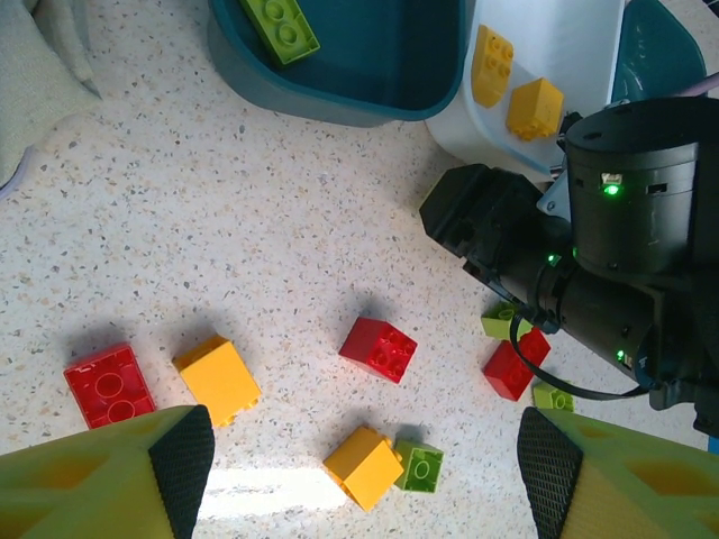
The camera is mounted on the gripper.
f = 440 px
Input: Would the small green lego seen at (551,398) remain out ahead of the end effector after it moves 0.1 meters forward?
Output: yes
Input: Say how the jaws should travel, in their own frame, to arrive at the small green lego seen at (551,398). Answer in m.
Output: right by 0.172; down by 0.216; forward by 0.240
